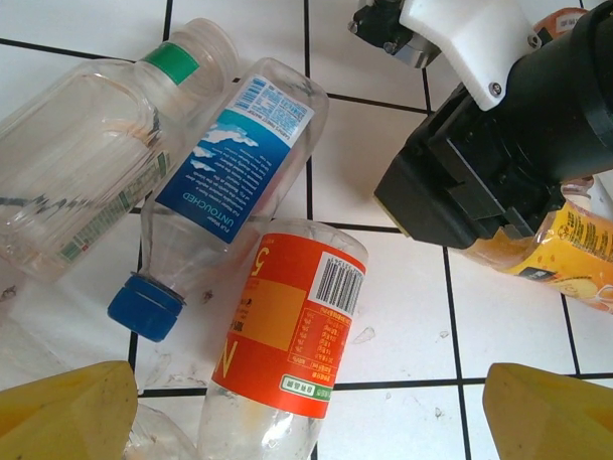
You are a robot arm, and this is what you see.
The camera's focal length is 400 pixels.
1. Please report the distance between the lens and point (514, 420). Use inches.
Somewhere near 3.2 in.
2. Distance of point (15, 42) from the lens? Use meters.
Estimated at 0.239 m.
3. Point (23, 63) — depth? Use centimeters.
23.6 cm from the camera.
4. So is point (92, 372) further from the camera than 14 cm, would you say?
No.
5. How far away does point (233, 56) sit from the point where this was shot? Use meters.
I'd say 0.233 m.
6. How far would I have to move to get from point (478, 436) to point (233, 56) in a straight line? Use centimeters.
It comes to 27.8 cm.
